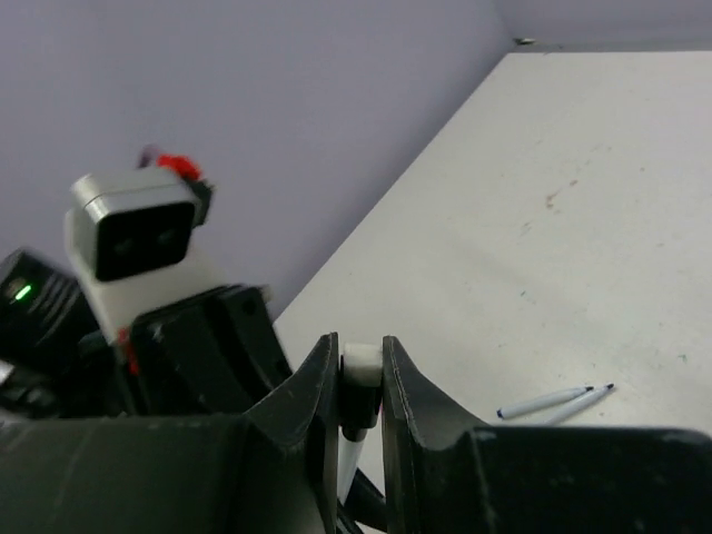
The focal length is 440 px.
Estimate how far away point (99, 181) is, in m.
0.168
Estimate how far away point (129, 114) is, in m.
0.588
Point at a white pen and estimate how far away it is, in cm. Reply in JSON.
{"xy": [564, 395], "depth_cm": 38.2}
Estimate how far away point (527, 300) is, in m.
0.463
